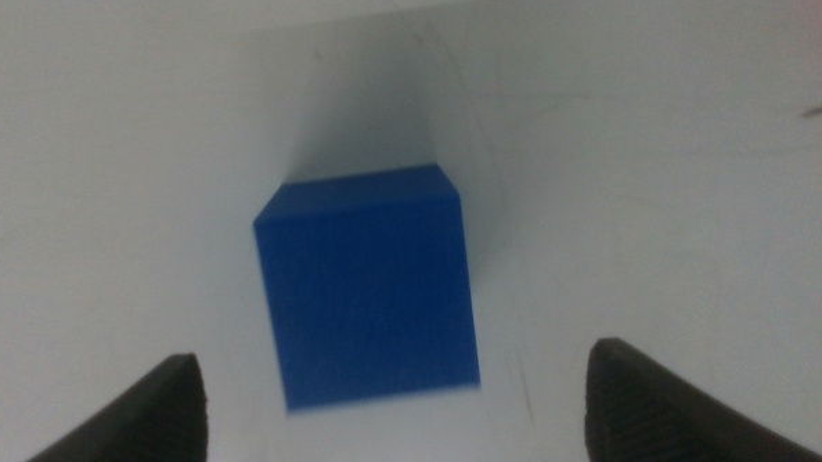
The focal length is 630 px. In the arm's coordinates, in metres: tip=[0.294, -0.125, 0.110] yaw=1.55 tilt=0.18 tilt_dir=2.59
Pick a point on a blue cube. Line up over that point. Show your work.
Blue cube: at (370, 291)
Spot straight below the gripper: (387, 342)
Gap right in the picture ≈ -0.003 m
Gap up in the picture ≈ 0.013 m
Picture right, in the arm's axes = (cos(yaw), sin(yaw)) = (cos(1.55), sin(1.55)) = (0.021, 1.000)
Picture up, in the arm's axes = (-sin(yaw), cos(yaw)) = (-1.000, 0.021)
Move = gap right × picture right + gap up × picture up = -0.003 × (0.021, 1.000) + 0.013 × (-1.000, 0.021) = (-0.013, -0.003) m
New position = tip + move = (0.294, -0.125) + (-0.013, -0.003) = (0.281, -0.128) m
Distance to move = √((-0.013)² + (-0.003)²) = 0.013 m
Already lined up (within 0.02 m)? 0.013 < 0.02, so yes
